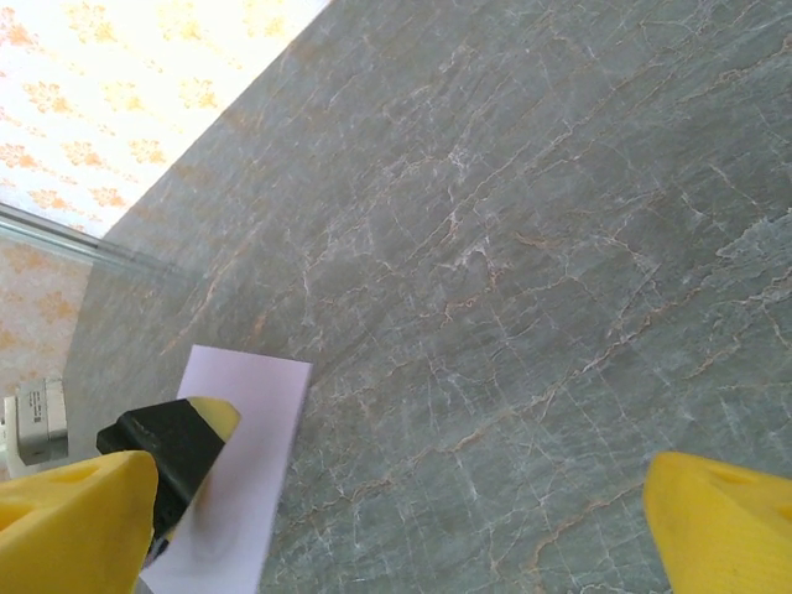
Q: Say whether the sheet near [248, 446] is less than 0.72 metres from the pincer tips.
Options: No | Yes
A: Yes
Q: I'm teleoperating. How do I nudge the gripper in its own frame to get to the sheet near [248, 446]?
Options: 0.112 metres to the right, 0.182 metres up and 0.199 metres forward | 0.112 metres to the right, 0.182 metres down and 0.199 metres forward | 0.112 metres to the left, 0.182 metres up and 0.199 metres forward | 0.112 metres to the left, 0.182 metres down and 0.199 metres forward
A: 0.112 metres to the left, 0.182 metres down and 0.199 metres forward
